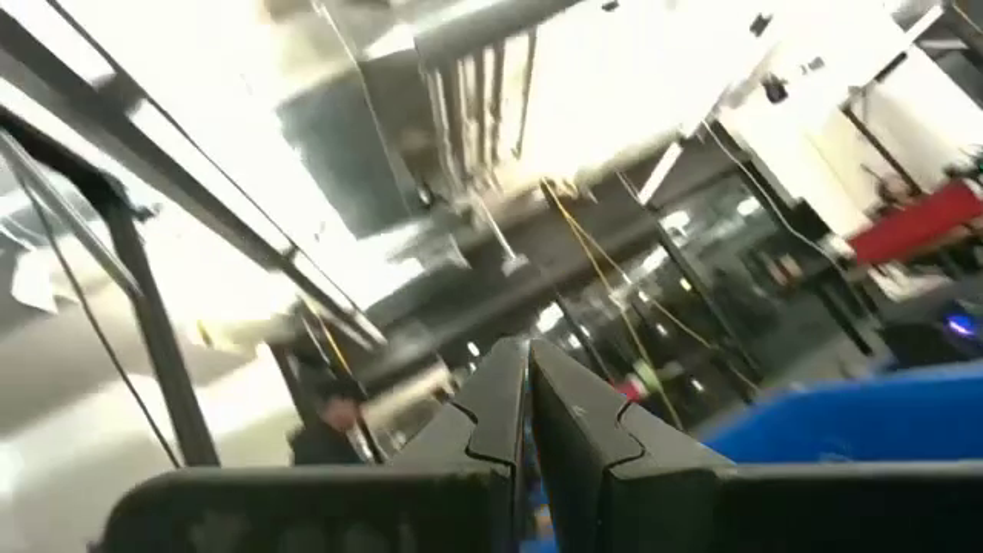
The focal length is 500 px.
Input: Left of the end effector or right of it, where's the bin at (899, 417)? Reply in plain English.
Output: Confirmed: right.
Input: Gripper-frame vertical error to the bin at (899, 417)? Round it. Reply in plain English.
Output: Shift 0.19 m down.
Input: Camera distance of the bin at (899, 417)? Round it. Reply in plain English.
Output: Depth: 0.40 m.
